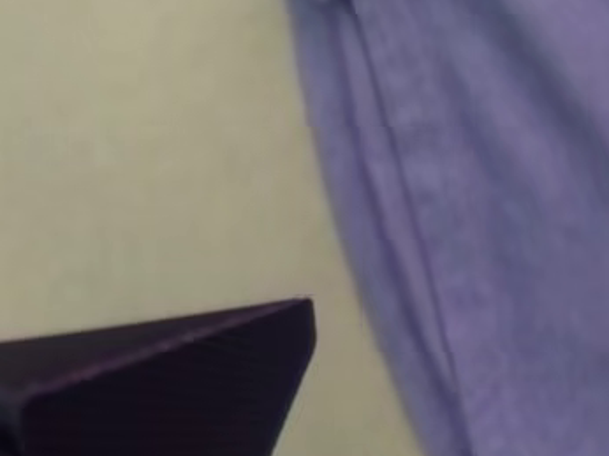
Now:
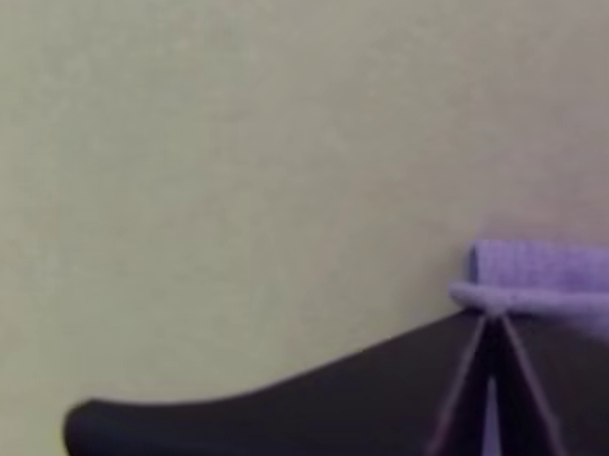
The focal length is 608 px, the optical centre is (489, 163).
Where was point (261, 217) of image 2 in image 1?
out of view
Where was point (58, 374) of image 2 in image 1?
out of view
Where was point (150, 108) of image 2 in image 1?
out of view
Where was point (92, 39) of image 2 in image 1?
out of view
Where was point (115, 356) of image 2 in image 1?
out of view
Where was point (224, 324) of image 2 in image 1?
out of view
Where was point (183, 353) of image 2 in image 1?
out of view
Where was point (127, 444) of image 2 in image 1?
on the gripper
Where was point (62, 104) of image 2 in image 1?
out of view
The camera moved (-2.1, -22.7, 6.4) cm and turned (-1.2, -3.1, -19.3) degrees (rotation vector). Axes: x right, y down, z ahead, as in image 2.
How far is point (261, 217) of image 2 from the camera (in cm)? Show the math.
Same point in image 1: out of view, so can't triangulate
Estimated depth ~ 16.1 cm
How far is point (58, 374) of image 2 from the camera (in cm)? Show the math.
Same point in image 1: out of view, so can't triangulate
Estimated depth ~ 15.3 cm
